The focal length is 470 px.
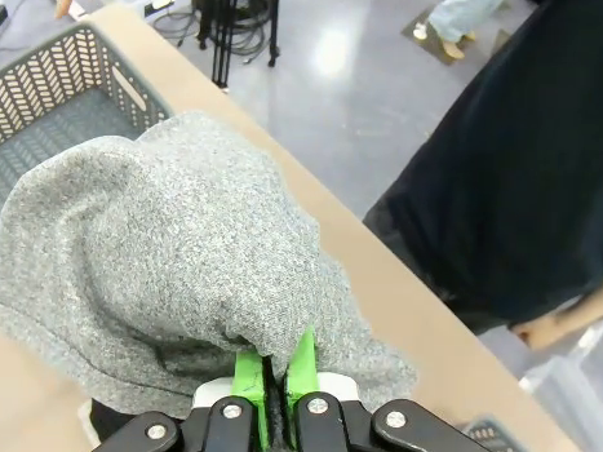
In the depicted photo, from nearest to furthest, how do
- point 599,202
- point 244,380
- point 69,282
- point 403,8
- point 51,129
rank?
point 244,380
point 69,282
point 599,202
point 51,129
point 403,8

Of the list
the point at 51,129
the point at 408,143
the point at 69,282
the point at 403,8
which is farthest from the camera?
the point at 403,8

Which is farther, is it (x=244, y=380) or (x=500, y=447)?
(x=500, y=447)

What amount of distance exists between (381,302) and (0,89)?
0.553 meters

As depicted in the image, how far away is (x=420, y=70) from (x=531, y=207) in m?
1.650

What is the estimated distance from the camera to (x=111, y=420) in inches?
16.24

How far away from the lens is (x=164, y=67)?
25.97 inches

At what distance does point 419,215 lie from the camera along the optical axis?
2.244 ft

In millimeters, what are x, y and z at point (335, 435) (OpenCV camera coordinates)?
(7, 44, 92)

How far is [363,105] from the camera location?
5.990 feet

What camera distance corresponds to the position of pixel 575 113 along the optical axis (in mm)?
399

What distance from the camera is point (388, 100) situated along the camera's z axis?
1862 mm

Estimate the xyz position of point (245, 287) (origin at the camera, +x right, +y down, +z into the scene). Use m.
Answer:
(-0.015, 0.016, 0.122)

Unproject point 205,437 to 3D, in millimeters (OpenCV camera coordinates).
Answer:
(-20, 45, 92)

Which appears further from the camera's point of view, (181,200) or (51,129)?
(51,129)

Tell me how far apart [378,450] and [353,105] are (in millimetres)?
1813

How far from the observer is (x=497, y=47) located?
2.152 metres

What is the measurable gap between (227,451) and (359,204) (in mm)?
1564

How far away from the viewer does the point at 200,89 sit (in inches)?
25.76

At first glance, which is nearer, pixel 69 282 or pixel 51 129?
pixel 69 282

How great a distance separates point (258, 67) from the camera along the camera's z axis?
181.2cm

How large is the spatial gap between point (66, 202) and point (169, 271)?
50 millimetres

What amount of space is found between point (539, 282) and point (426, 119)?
1.414 meters
